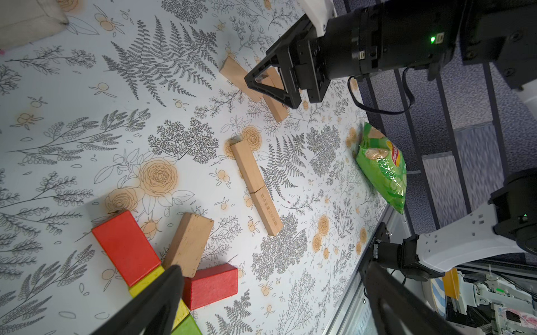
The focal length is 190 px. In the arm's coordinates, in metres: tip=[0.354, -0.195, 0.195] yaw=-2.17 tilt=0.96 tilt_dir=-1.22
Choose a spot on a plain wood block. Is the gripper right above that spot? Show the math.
Plain wood block: pixel (193, 232)
Going straight down, the gripper lands at: (185, 244)
Gap right in the image: about 0.007 m
Gap up in the image: about 0.012 m
Image right, in the arm's axes = (cos(yaw), sin(yaw)) = (cos(-2.17), sin(-2.17)) = (-0.564, -0.826)
Image up, in the arm's axes = (-sin(yaw), cos(yaw)) = (0.826, -0.564)
Move = gap right * image right + gap up * image up = 0.007 * (-0.564, -0.826) + 0.012 * (0.826, -0.564) = (0.006, -0.013) m
Target = tip + move = (0.354, -0.195) + (0.006, -0.013) = (0.360, -0.208) m
Distance to move = sqrt(0.006^2 + (-0.013)^2) = 0.014 m
Lined up (within 0.02 m)? 0.014 < 0.02, so yes
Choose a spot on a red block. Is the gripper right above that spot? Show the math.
Red block: pixel (120, 236)
Going straight down, the gripper lands at: (185, 244)
Gap right in the image: about -0.057 m
Gap up in the image: about 0.011 m
Image right, in the arm's axes = (cos(yaw), sin(yaw)) = (cos(-2.17), sin(-2.17)) = (-0.564, -0.826)
Image up, in the arm's axes = (-sin(yaw), cos(yaw)) = (0.826, -0.564)
Move = gap right * image right + gap up * image up = -0.057 * (-0.564, -0.826) + 0.011 * (0.826, -0.564) = (0.041, 0.041) m
Target = tip + move = (0.354, -0.195) + (0.041, 0.041) = (0.395, -0.154) m
Distance to move = sqrt(0.041^2 + 0.041^2) = 0.058 m
Lined up (within 0.02 m)? 0.058 >= 0.02, so no
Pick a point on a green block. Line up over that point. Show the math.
Green block: pixel (189, 322)
Going straight down, the gripper lands at: (185, 244)
Gap right in the image: about 0.014 m
Gap up in the image: about -0.073 m
Image right, in the arm's axes = (cos(yaw), sin(yaw)) = (cos(-2.17), sin(-2.17)) = (-0.564, -0.826)
Image up, in the arm's axes = (-sin(yaw), cos(yaw)) = (0.826, -0.564)
Move = gap right * image right + gap up * image up = 0.014 * (-0.564, -0.826) + (-0.073) * (0.826, -0.564) = (-0.068, 0.030) m
Target = tip + move = (0.354, -0.195) + (-0.068, 0.030) = (0.286, -0.165) m
Distance to move = sqrt((-0.068)^2 + 0.030^2) = 0.074 m
Lined up already (within 0.02 m)? 0.074 >= 0.02, so no
